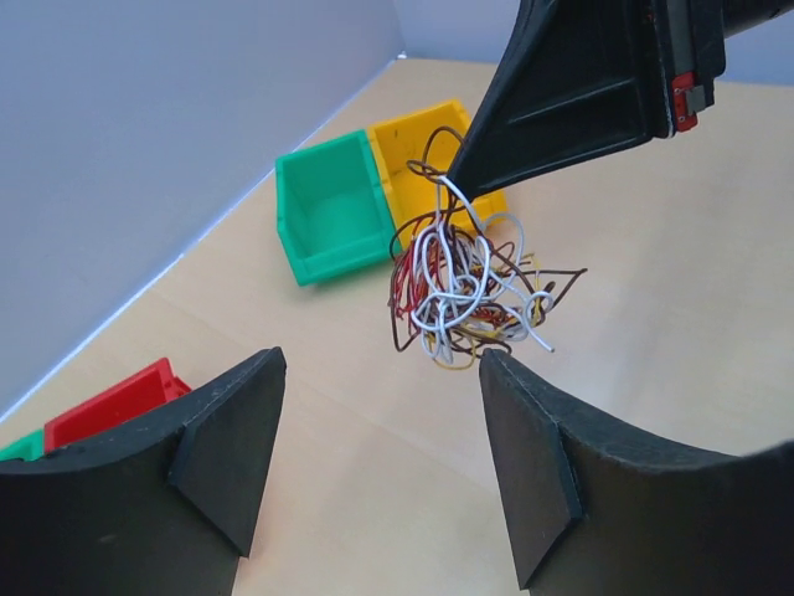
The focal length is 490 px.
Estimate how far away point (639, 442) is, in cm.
7.7
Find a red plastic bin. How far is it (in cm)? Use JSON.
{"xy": [155, 385], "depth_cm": 44.2}
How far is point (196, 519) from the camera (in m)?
0.087
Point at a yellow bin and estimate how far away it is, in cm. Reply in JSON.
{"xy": [398, 139], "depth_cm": 61.2}
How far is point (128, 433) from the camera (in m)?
0.083
